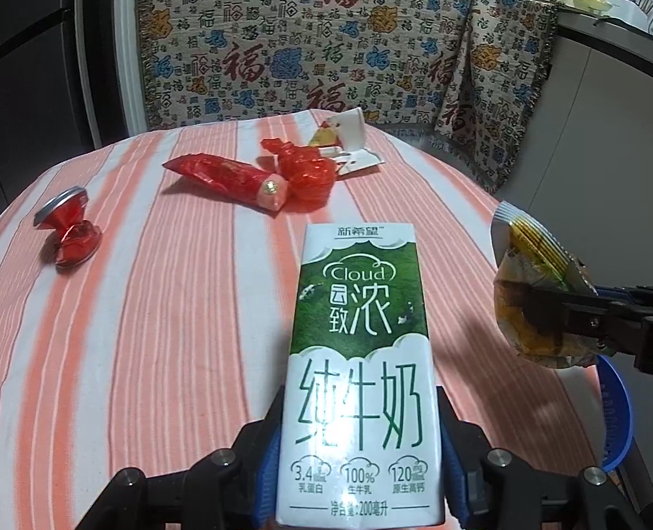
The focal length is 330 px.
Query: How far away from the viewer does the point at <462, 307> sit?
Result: 0.212 meters
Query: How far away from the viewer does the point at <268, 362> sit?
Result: 0.178 meters
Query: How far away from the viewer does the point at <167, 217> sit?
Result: 0.273 meters
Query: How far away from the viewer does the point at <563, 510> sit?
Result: 0.049 meters
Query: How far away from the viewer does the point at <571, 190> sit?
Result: 0.632 meters
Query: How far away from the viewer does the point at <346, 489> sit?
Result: 0.075 meters
